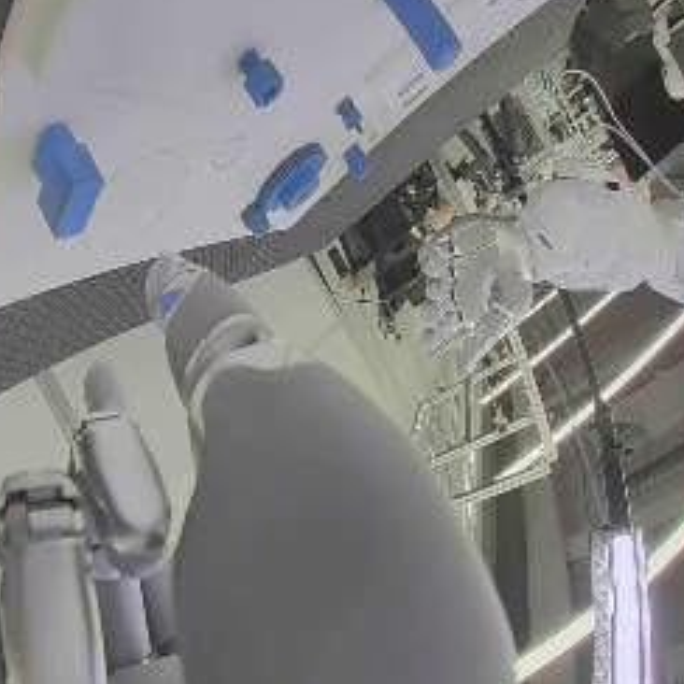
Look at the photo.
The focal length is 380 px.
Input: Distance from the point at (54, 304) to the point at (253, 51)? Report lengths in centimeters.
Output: 17.8 cm.
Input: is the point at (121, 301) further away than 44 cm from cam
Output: No.
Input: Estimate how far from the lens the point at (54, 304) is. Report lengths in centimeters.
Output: 19.6 cm.
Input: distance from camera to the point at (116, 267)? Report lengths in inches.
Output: 8.8 in.
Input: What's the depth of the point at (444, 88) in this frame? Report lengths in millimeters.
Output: 413 mm.
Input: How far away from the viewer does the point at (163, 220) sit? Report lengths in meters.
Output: 0.220 m.
